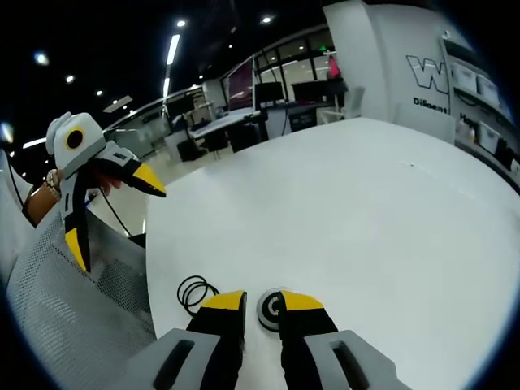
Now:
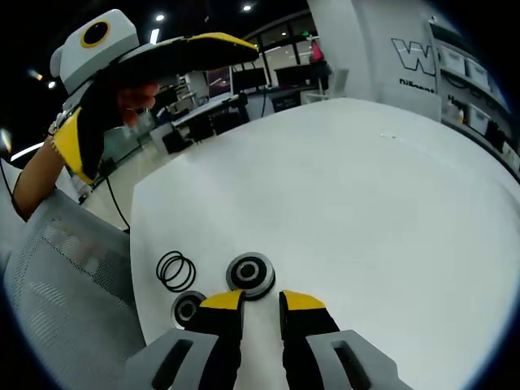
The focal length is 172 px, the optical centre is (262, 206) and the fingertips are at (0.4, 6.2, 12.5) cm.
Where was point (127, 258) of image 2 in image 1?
[142, 273]
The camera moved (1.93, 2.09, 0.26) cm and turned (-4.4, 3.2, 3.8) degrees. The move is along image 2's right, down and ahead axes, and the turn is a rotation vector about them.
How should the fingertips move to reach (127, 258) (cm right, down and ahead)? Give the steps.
Same point in image 1: (142, 273)
Lens distortion: too large to triangulate
Estimated depth ~ 21.5 cm
Right of the camera ~ -23.0 cm
Down from the camera ~ 8.9 cm
From the fingertips = (right, down, depth) - fingertips = (-23.0, 8.9, 21.5) - (0.4, 6.2, 12.5) = (-23.4, 2.7, 9.0) cm
Between the fingers? no
